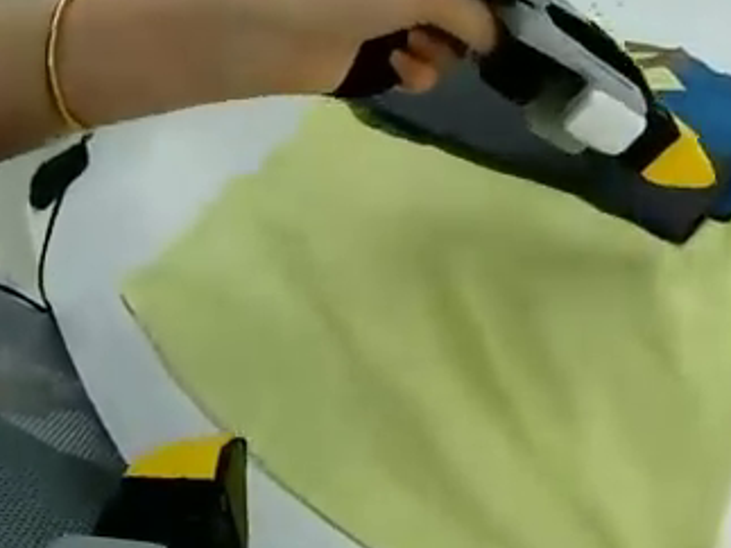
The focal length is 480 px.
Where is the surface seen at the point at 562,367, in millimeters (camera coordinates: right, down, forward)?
(84, 42, 192)

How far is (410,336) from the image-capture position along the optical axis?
22.7 centimetres

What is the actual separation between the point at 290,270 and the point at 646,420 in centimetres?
20.4

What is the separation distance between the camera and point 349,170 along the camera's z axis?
325mm

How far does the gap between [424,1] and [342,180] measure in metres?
0.194

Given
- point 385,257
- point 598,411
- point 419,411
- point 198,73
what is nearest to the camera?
point 198,73

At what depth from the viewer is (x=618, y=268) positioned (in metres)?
0.213

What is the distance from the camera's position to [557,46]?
0.443 feet

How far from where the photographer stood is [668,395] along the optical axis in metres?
0.167

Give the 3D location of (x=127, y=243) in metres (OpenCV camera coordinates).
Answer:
(-0.200, -0.020, 0.362)

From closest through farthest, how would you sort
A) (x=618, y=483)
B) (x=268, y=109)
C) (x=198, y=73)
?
(x=198, y=73)
(x=618, y=483)
(x=268, y=109)

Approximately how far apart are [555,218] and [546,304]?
0.058m

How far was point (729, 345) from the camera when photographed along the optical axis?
0.551 ft

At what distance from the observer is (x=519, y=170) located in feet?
0.905

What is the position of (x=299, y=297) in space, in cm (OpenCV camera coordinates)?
(-3.7, 1.3, 26.5)

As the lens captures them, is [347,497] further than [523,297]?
No

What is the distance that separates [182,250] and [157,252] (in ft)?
0.092

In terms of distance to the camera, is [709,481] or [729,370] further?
[729,370]

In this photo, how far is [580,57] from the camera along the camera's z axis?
0.141m

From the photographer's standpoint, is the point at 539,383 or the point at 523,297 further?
the point at 523,297

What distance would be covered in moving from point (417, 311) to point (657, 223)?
138mm

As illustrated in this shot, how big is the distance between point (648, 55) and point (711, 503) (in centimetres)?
35.9

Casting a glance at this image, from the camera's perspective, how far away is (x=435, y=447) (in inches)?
7.49
